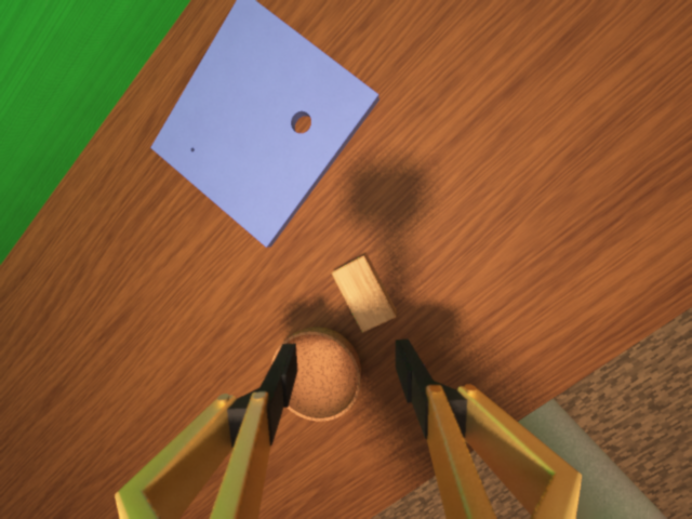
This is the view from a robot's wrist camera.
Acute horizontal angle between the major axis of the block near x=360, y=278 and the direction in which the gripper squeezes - 64 deg
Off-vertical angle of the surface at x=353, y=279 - 90 deg
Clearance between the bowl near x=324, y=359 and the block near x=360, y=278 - 17 mm
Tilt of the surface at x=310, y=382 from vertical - 43 deg
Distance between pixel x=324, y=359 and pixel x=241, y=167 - 240 mm
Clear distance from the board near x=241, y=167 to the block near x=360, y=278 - 77 mm
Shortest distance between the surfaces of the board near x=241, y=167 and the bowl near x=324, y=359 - 100 mm
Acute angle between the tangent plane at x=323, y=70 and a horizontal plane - 0 deg
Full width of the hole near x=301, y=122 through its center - 23 mm
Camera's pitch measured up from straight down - 12 deg
